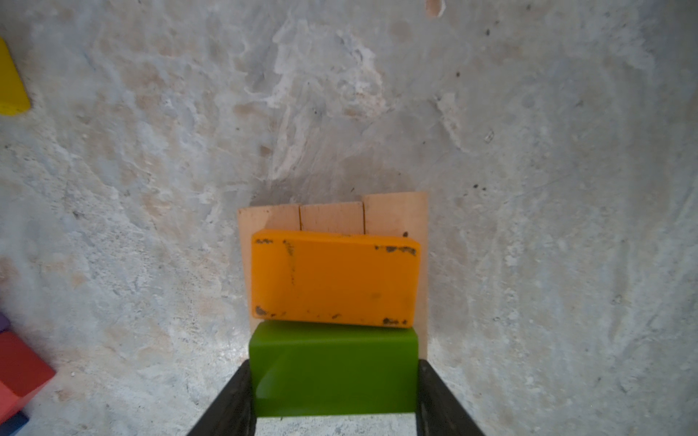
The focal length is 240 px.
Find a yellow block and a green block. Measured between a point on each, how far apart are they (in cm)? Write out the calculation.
Yellow block: pixel (323, 277), depth ≈ 8.5 cm
Green block: pixel (323, 368), depth ≈ 8.4 cm
Gap in the image plane ≈ 2.9 cm
Depth gap = 8.5 − 8.4 = 0.1 cm
Straight-line distance = √(gap in the image plane² + depth gap²) = √(2.9² + 0.1²) = 2.9 cm
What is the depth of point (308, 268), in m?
0.085
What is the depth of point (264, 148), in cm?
10.6
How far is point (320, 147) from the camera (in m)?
0.105
